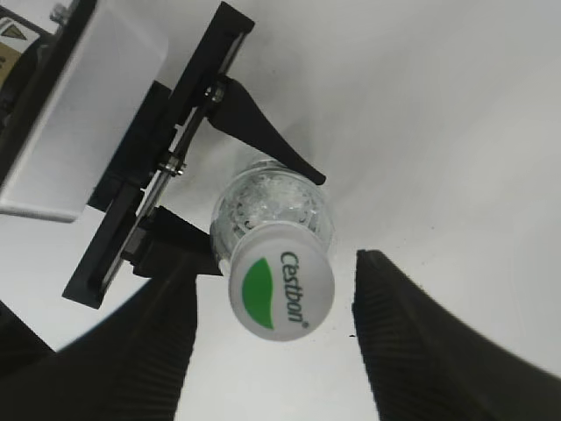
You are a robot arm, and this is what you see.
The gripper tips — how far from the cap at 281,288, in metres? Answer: The gap is 0.003 m.
